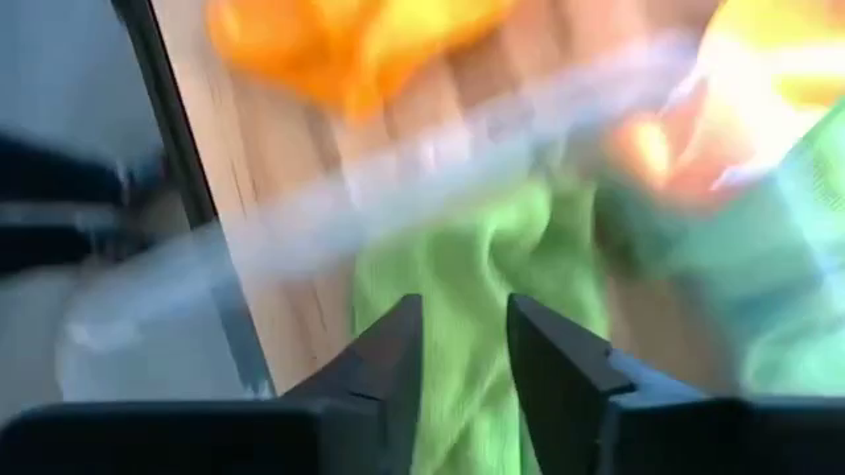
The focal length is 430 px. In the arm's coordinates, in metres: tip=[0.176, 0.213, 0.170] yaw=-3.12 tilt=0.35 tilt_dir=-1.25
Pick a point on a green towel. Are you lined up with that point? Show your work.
Green towel: pixel (511, 248)
Where the gripper would land: (476, 264)
Error right in the picture ≈ 0.021 m
Error up in the picture ≈ 0.009 m
Picture right, in the arm's axes = (cos(yaw), sin(yaw)) = (cos(-3.12), sin(-3.12)) = (-1.000, -0.022)
Picture up, in the arm's axes = (-sin(yaw), cos(yaw)) = (0.022, -1.000)
Move = error right × picture right + error up × picture up = 0.021 × (-1.000, -0.022) + 0.009 × (0.022, -1.000) = (-0.021, -0.009) m
New position = tip + move = (0.176, 0.213) + (-0.021, -0.009) = (0.155, 0.204) m
Distance to move = √((-0.021)² + (-0.009)²) = 0.023 m
Lined up (within 0.02 m)? 0.023 ≥ 0.02, so no
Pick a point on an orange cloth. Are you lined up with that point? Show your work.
Orange cloth: pixel (338, 48)
Where the gripper would land: (476, 264)
Error right in the picture ≈ -0.079 m
Error up in the picture ≈ 0.126 m
Picture right, in the arm's axes = (cos(yaw), sin(yaw)) = (cos(-3.12), sin(-3.12)) = (-1.000, -0.022)
Picture up, in the arm's axes = (-sin(yaw), cos(yaw)) = (0.022, -1.000)
Move = error right × picture right + error up × picture up = -0.079 × (-1.000, -0.022) + 0.126 × (0.022, -1.000) = (0.082, -0.124) m
New position = tip + move = (0.176, 0.213) + (0.082, -0.124) = (0.258, 0.089) m
Distance to move = √(0.082² + (-0.124)²) = 0.149 m
Lined up (within 0.02 m)? 0.149 ≥ 0.02, so no
